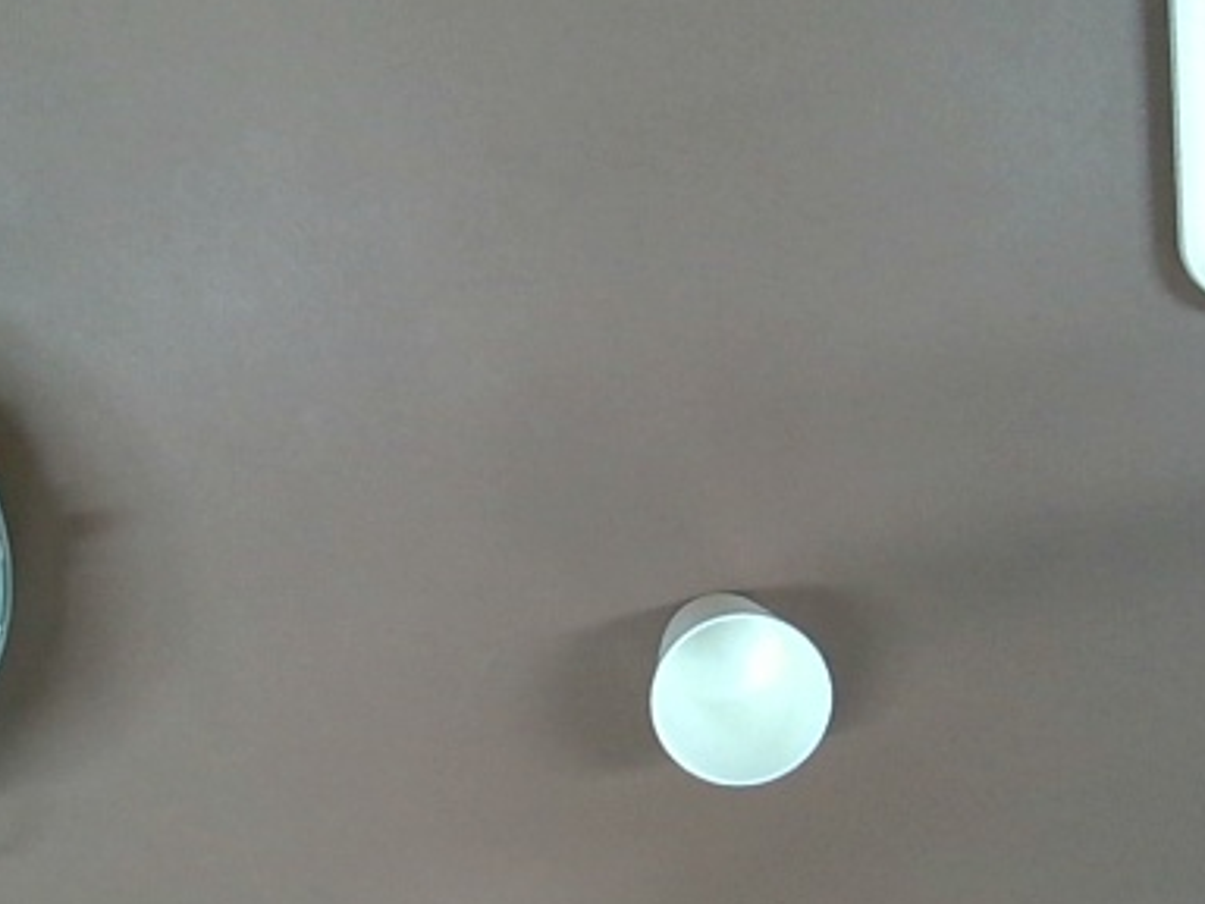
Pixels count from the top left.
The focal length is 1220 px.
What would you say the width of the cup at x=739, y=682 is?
76 mm.
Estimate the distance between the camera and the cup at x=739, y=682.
510 mm.
